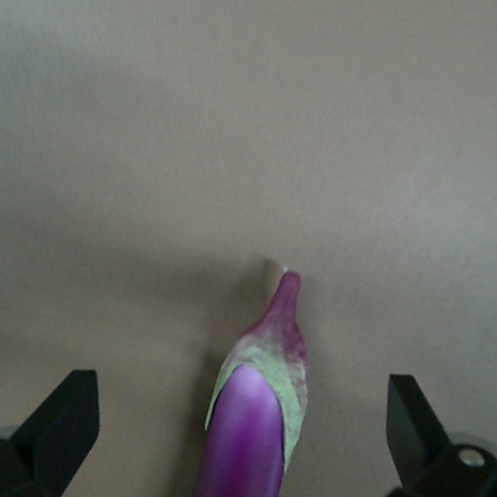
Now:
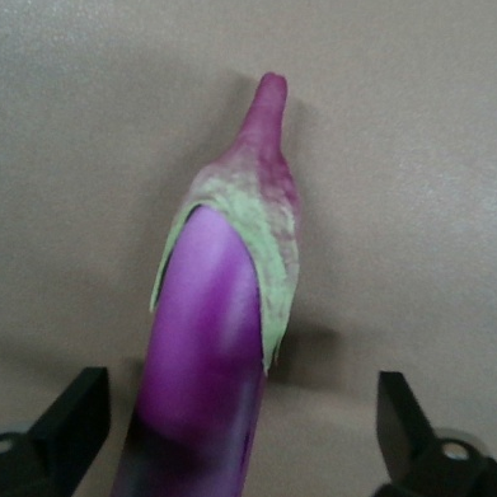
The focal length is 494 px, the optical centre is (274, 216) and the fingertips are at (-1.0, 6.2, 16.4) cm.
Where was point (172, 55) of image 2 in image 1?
[212, 249]
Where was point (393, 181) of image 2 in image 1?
[380, 325]
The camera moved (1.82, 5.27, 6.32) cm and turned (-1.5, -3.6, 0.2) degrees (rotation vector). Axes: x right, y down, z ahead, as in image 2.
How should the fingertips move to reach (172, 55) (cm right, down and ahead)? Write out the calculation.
In image 1: (212, 249)
Lens distortion: small
With the camera's turn undone = (212, 249) rotated by (1.5, 3.6, -0.2) degrees = (243, 236)
Shift in y = 236 − 55 = 181 px
Pixels from centre = 236 − 216 = 20 px
Depth = (focal length × move down − pixels from centre × move ahead) ÷ shift = (494 × 5.27 − 20 × 6.32) ÷ 181 = (2603.38 − 126.4) ÷ 181 = 2476.98 ÷ 181 = 13.7 cm
Right of the camera = (x − centre x) × depth ÷ focal length = (172 − 274) × 13.7 ÷ 494 = -2.8 cm
Down from the camera = (y − centre y) × depth ÷ focal length = (55 − 216) × 13.7 ÷ 494 = -4.5 cm
Offset = (right, down, depth) − fingertips = (-2.8, -4.5, 13.7) − (-1.0, 6.2, 16.4) = (-1.8, -10.7, -2.7) cm
Would closing now pinch that exact spot? no
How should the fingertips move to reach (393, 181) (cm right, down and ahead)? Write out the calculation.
In image 1: (380, 325)
Lens distortion: small
With the camera's turn undone = (380, 325) rotated by (1.5, 3.6, -0.2) degrees = (413, 313)
Shift in y = 313 − 181 = 132 px
Pixels from centre = 313 − 216 = 97 px
Depth = (focal length × move down − pixels from centre × move ahead) ÷ shift = (494 × 5.27 − 97 × 6.32) ÷ 132 = (2603.38 − 613.04) ÷ 132 = 1990.34 ÷ 132 = 15.1 cm
Right of the camera = (x − centre x) × depth ÷ focal length = (393 − 274) × 15.1 ÷ 494 = 3.6 cm
Down from the camera = (y − centre y) × depth ÷ focal length = (181 − 216) × 15.1 ÷ 494 = -1.1 cm
Offset = (right, down, depth) − fingertips = (3.6, -1.1, 15.1) − (-1.0, 6.2, 16.4) = (4.6, -7.3, -1.3) cm
Would closing now pinch that exact spot? no
